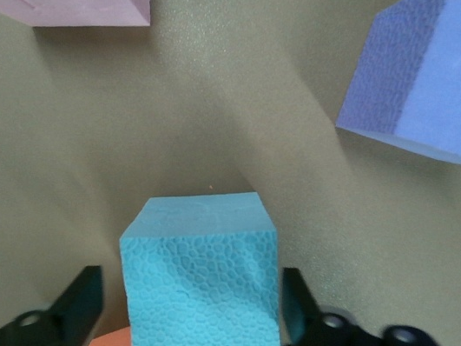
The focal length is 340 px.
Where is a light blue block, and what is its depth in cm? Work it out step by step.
Location: (199, 254)
Edge pixels: (125, 283), (277, 279)
Size in pixels = √((277 - 125)² + (283 - 279)²) = 152 px
Physical size ≈ 5.8 cm
Distance = focal length · physical size / size in pixels = 340 · 5.8 / 152 = 13.0 cm
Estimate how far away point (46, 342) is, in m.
0.09
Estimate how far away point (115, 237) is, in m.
0.19
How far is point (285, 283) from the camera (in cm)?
14.4
